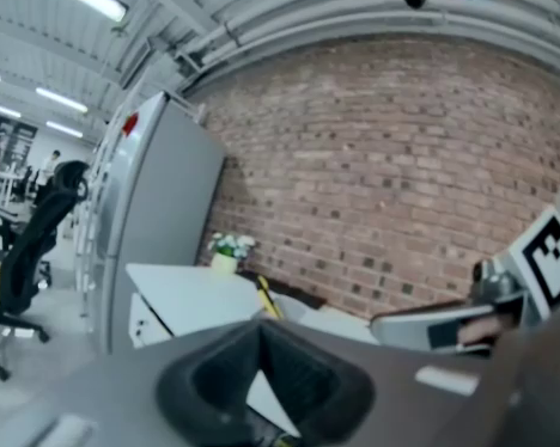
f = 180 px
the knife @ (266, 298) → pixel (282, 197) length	63.5 centimetres
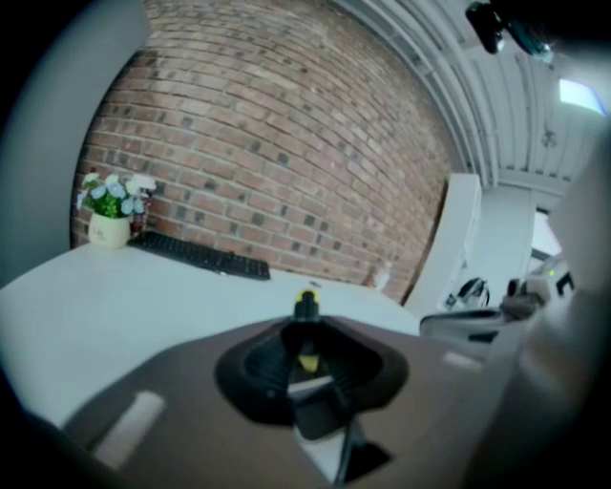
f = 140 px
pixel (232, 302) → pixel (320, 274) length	43.8 centimetres
